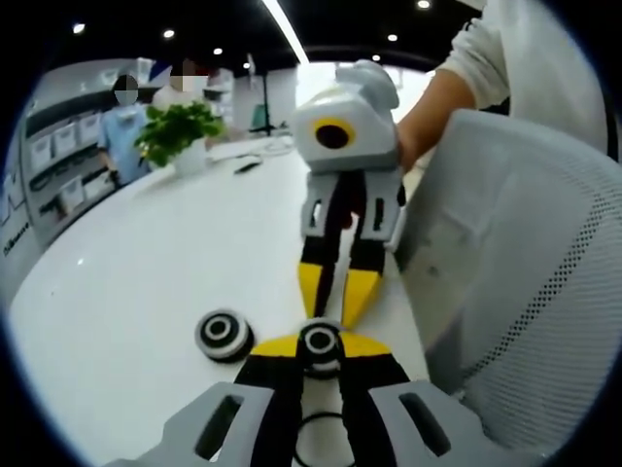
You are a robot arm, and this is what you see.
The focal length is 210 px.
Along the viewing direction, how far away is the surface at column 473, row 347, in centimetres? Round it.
approximately 11 centimetres
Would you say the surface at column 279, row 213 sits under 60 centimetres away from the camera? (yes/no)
yes
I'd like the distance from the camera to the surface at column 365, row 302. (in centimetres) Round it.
approximately 14 centimetres
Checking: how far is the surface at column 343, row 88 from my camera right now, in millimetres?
approximately 113 millimetres
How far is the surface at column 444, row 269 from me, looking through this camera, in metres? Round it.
approximately 0.17 metres
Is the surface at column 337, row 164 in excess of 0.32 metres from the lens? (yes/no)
no
